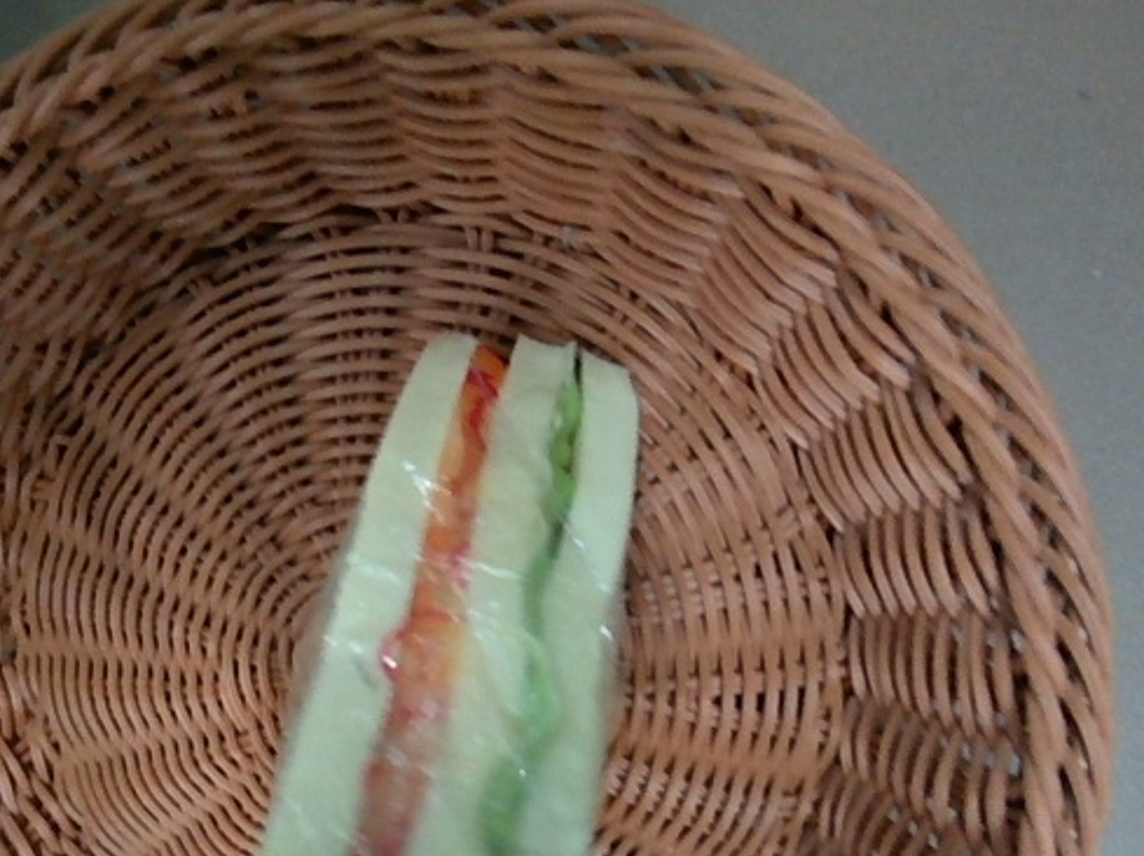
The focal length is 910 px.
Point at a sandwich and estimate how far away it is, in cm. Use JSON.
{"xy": [455, 758], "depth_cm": 14.0}
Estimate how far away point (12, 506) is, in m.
0.24
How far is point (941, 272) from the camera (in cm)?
15.2
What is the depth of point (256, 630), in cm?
23.6
